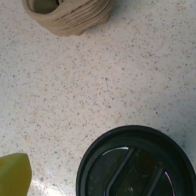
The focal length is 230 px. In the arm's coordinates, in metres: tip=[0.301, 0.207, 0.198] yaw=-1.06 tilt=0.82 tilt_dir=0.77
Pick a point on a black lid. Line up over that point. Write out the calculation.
Black lid: at (137, 176)
Where the gripper would land: (143, 161)
Offset right in the picture ≈ -0.005 m
Offset up in the picture ≈ -0.010 m
Picture right, in the arm's axes = (cos(yaw), sin(yaw)) = (cos(-1.06), sin(-1.06)) = (0.489, -0.872)
Picture up, in the arm's axes = (-sin(yaw), cos(yaw)) = (0.872, 0.489)
Move = offset right × picture right + offset up × picture up = -0.005 × (0.489, -0.872) + (-0.010) × (0.872, 0.489) = (-0.011, -0.001) m
Goal = tip + move = (0.301, 0.207) + (-0.011, -0.001) = (0.290, 0.206) m
Length of the move = √((-0.011)² + (-0.001)²) = 0.011 m
Lined up before moving (within 0.02 m)? 0.011 < 0.02, so yes
